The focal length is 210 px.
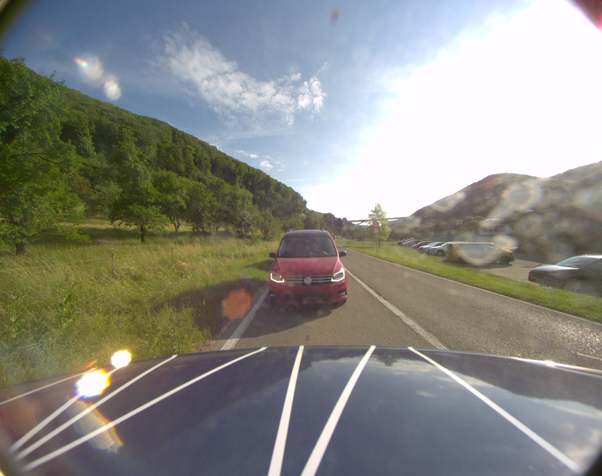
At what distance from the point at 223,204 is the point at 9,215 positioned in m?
18.8

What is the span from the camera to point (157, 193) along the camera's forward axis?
751 inches

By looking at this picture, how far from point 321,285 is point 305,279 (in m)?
0.34

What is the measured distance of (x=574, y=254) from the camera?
2117 centimetres

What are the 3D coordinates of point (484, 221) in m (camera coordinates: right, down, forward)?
(39.91, -4.09, 46.20)

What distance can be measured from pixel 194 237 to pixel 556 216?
42068 mm

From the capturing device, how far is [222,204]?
27278 mm

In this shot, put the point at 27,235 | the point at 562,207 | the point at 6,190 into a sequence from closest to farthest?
the point at 6,190, the point at 27,235, the point at 562,207

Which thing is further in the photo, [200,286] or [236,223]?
[236,223]

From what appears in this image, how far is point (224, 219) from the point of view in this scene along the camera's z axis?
29050 millimetres

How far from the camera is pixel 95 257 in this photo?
1277cm

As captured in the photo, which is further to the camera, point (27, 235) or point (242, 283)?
point (27, 235)

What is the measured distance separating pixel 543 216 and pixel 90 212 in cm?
6133

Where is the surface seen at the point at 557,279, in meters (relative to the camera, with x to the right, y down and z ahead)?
(11.76, 1.79, 9.72)

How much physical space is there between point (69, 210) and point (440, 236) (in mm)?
79712

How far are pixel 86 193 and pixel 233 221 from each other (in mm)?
32944

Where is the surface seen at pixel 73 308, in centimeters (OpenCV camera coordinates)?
(-491, 146, 454)

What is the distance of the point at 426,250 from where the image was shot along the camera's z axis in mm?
30724

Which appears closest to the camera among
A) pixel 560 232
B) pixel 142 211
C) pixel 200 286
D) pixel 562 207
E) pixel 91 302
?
pixel 91 302

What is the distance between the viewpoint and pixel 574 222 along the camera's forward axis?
21057 millimetres

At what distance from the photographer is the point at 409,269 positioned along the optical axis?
416 inches

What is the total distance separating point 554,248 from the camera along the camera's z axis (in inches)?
888
